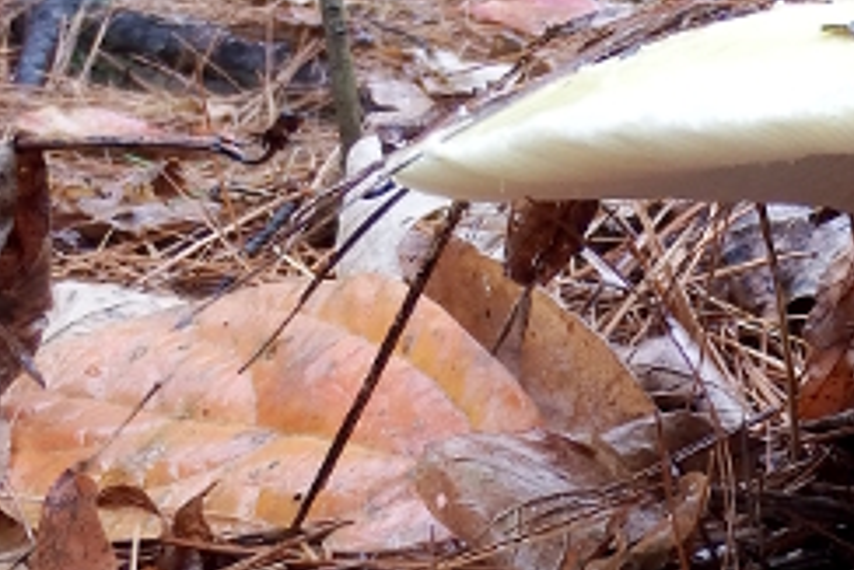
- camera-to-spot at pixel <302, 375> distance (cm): 27.4
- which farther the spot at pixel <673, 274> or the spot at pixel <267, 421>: spot at pixel <673, 274>
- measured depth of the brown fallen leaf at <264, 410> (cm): 27.3
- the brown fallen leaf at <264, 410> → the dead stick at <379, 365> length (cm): 3.8
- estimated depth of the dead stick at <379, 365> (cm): 24.0
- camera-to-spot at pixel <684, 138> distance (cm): 18.9
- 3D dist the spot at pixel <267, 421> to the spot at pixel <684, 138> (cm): 10.0
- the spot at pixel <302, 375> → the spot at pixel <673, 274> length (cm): 6.9
